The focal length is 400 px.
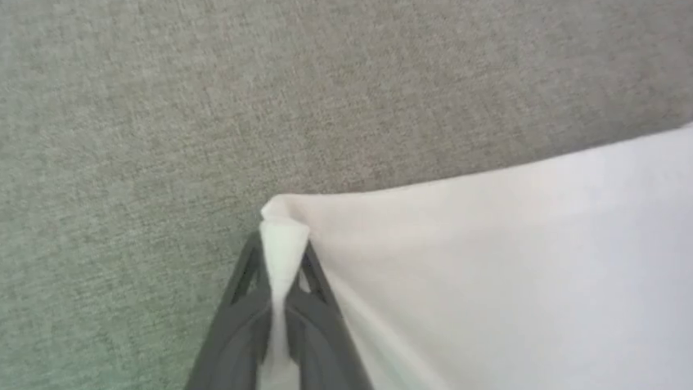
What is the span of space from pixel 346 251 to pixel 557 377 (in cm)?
7.0

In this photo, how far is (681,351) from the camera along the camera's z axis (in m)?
0.13

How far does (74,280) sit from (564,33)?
0.549 ft

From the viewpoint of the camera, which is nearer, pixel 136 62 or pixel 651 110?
pixel 136 62

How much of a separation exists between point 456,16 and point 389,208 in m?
0.07

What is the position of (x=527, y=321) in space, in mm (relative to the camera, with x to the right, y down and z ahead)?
(51, 36, 122)

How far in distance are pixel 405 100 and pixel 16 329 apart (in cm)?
12.6

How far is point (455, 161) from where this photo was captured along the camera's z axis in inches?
4.85

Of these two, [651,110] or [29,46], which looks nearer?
[29,46]

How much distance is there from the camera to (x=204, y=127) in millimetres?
112

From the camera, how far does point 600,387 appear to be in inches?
4.90

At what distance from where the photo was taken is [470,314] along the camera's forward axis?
0.12m

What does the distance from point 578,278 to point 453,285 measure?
1.54 inches

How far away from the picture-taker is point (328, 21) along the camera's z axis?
125mm

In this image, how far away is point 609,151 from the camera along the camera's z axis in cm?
13.4

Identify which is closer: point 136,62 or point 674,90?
point 136,62

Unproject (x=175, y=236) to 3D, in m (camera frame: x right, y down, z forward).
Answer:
(-0.047, 0.012, 0.106)

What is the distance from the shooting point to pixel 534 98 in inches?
5.16

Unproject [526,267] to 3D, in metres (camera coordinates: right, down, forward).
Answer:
(0.052, 0.021, 0.124)

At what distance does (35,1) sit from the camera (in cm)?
11.1

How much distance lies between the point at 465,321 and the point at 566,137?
65 millimetres
